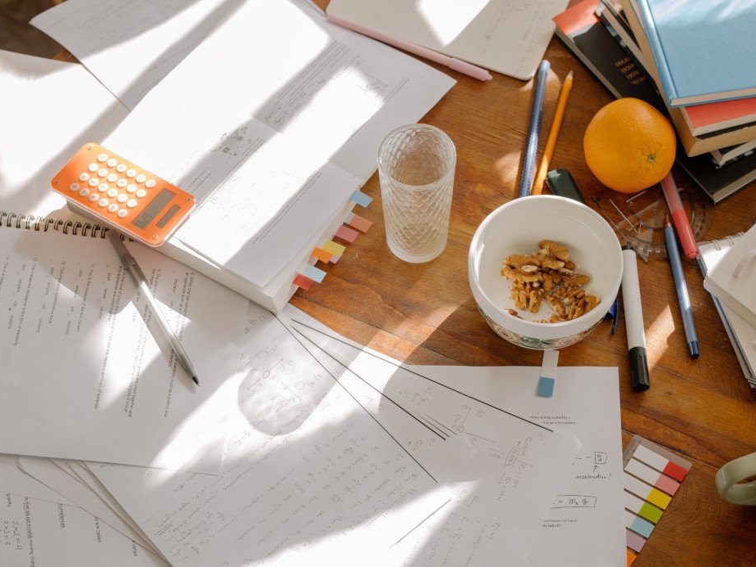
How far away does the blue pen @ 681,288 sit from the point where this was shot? 82.2 centimetres, roughly.
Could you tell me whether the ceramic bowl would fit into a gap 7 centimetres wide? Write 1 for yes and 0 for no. 0
